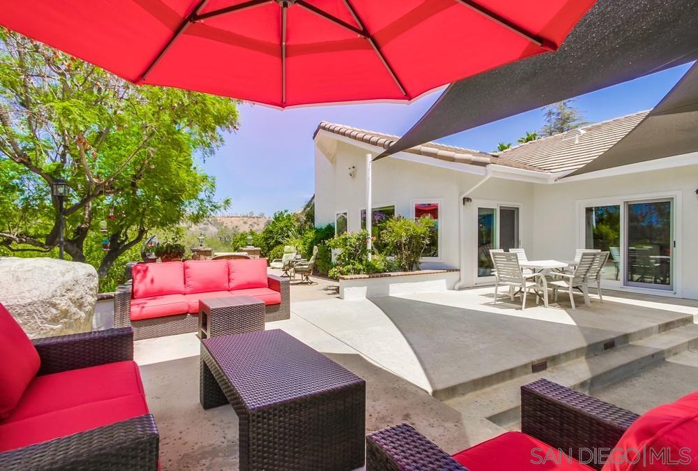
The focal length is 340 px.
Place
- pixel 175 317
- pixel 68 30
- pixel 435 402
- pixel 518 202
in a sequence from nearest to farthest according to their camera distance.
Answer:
pixel 68 30 < pixel 435 402 < pixel 175 317 < pixel 518 202

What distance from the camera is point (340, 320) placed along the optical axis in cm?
541

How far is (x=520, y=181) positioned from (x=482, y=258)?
225 cm

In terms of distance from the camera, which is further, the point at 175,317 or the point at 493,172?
the point at 493,172

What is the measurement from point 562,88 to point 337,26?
205cm

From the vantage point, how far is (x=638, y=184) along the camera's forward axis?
7844 millimetres

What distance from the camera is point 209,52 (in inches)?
96.2

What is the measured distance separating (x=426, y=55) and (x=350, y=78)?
64cm

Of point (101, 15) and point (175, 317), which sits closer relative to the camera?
point (101, 15)

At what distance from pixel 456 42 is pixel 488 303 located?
5552mm

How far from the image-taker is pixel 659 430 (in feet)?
2.58

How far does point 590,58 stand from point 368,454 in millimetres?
3014

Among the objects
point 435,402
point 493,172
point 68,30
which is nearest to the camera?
point 68,30

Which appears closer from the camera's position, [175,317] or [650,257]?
[175,317]

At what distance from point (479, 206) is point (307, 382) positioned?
25.8 ft

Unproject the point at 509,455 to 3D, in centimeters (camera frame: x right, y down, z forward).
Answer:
(65, 90, 138)

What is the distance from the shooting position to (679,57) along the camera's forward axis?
252 centimetres

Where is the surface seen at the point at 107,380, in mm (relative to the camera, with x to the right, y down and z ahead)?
(-1508, 905, 2109)

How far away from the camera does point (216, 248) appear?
19.7 metres

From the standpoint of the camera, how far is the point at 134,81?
8.77 feet

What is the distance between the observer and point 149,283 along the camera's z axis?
4.85 metres

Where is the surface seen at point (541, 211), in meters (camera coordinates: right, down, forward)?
(5.52, -0.68, 9.70)

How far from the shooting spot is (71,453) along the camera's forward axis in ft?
3.68
